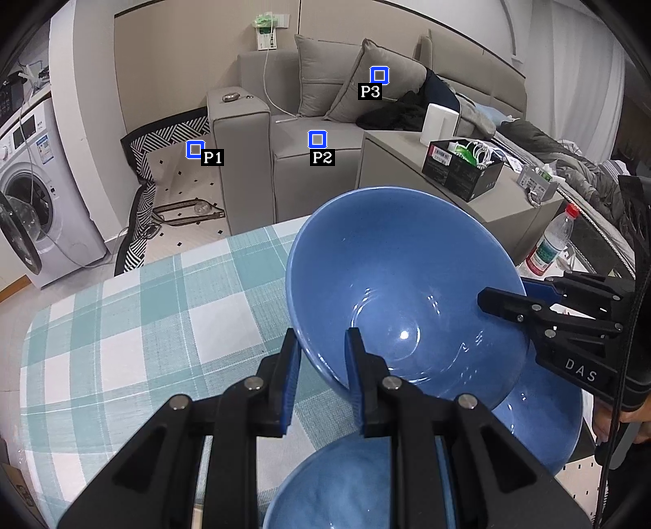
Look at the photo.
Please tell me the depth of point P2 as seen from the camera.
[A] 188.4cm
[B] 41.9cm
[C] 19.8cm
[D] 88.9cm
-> D
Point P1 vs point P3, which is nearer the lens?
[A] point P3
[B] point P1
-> A
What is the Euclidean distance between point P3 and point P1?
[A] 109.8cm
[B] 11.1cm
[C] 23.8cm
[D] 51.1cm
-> A
